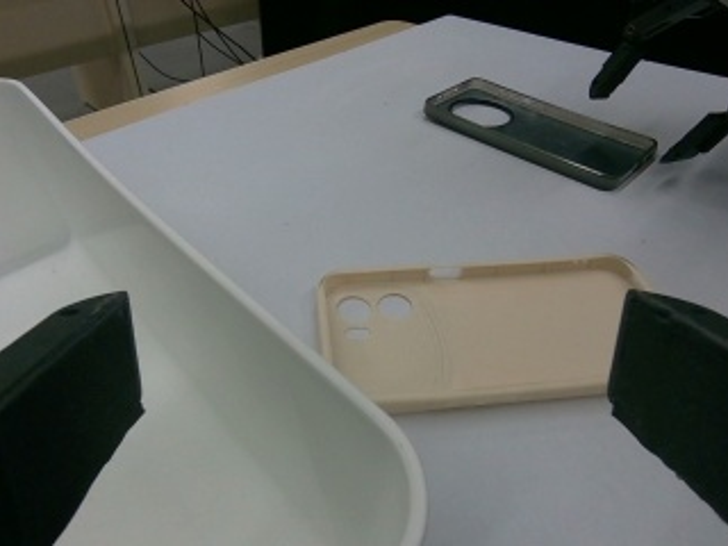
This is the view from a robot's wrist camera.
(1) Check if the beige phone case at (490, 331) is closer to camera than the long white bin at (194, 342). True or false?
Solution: False.
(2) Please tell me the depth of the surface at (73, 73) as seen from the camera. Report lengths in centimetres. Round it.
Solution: 196 cm.
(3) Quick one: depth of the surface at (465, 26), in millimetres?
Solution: Looks like 620 mm.
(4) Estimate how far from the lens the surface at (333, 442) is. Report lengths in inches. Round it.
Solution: Roughly 5 in.
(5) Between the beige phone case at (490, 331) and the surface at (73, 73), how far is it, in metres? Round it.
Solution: roughly 2.29 m
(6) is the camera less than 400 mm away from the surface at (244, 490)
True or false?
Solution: True.
